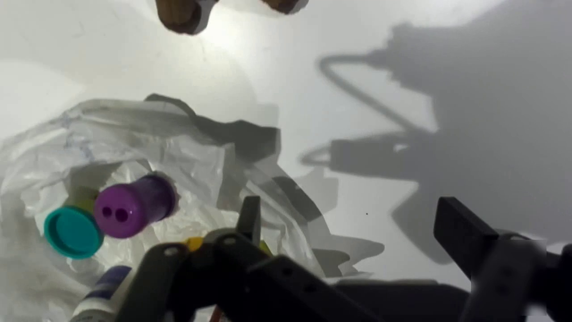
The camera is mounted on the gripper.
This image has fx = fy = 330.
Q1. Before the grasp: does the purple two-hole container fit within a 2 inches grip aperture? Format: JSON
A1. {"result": true}

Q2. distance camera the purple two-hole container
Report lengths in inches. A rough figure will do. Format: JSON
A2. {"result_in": 11}

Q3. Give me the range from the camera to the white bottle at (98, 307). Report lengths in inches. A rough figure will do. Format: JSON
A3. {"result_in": 12}

